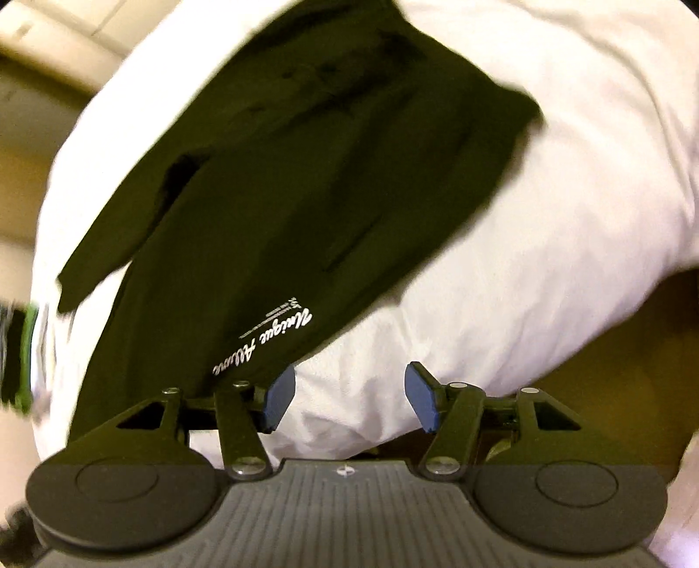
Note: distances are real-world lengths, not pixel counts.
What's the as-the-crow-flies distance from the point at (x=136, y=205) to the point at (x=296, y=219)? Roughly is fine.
30 centimeters
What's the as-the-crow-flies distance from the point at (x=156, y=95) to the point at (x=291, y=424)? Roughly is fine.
70 centimeters
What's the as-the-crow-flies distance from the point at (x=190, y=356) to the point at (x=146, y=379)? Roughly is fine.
9 centimeters
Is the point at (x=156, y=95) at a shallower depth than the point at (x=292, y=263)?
no
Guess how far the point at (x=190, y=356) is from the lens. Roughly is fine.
26 centimeters
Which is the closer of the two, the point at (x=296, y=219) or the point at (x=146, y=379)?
the point at (x=296, y=219)
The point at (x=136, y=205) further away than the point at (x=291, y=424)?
yes
